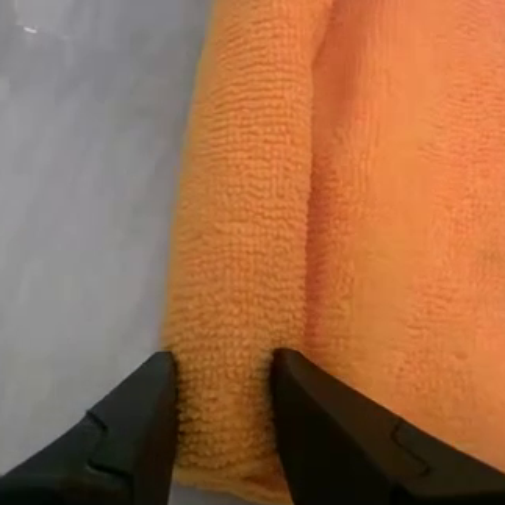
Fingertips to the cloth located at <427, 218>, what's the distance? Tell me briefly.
2.2 inches in a straight line.

